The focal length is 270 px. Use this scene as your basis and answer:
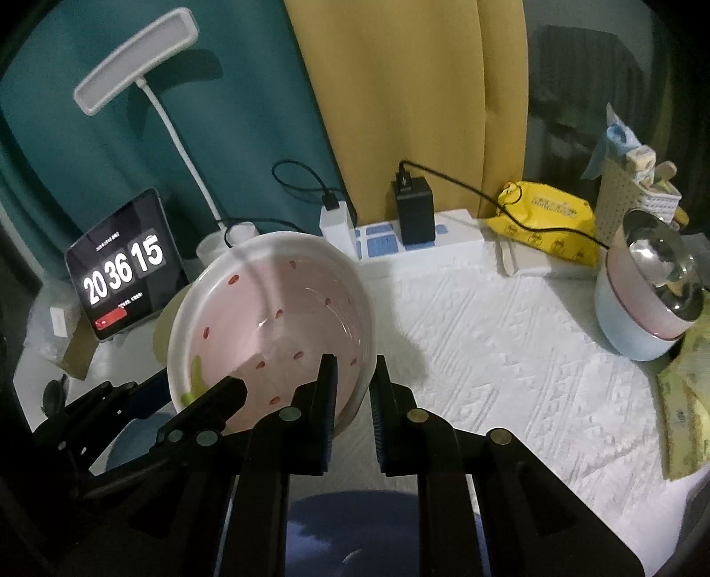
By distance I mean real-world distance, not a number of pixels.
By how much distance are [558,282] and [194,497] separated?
1.118ft

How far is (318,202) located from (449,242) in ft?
0.551

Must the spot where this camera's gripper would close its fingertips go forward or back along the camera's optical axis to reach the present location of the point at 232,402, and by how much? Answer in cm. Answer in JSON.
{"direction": "back", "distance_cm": 2.4}

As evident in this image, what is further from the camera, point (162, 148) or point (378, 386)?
point (162, 148)

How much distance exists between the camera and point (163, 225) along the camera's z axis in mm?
313

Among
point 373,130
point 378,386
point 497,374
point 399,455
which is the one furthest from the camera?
point 373,130

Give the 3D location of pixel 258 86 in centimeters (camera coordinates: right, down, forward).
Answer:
(-9.9, -21.7, 21.7)

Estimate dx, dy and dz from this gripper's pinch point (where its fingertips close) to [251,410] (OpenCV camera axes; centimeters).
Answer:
(-5.9, 3.2, 1.0)

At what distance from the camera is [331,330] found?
158 millimetres

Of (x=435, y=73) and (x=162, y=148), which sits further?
(x=162, y=148)

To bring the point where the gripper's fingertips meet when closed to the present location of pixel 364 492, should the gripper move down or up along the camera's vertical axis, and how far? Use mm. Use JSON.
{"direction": "down", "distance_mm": 117}

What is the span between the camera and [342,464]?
0.619 ft

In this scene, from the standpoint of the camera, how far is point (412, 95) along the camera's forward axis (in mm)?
206

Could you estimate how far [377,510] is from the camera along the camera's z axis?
15.5cm

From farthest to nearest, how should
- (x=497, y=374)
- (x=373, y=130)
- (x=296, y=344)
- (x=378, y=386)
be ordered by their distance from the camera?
(x=373, y=130) > (x=497, y=374) > (x=296, y=344) > (x=378, y=386)

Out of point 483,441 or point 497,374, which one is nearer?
point 483,441

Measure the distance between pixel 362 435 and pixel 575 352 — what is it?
211mm

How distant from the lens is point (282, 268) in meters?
0.158

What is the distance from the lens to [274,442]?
64 mm

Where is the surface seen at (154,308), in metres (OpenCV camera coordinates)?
(-0.304, 0.026, 0.341)

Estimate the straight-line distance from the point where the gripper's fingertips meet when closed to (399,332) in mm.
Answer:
136

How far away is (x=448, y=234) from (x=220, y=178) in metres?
0.283

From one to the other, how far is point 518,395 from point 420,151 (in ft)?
0.836

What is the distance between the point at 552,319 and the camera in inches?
8.64

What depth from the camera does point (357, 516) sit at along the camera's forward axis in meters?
0.154

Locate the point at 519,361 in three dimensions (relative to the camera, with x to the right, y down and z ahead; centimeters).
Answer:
(14.9, 6.2, 20.7)

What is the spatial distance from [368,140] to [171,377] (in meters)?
0.268
